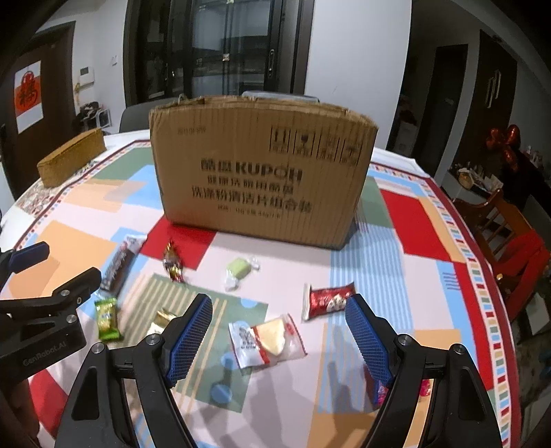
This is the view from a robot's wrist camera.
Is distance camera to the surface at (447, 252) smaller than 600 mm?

yep

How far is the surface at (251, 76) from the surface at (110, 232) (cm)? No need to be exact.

145 cm

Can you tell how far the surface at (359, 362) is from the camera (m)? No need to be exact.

0.16 m

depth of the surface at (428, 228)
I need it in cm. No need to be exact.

31 cm

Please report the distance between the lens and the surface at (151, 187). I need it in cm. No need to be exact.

34 cm

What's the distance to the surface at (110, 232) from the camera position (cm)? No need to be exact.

25 cm

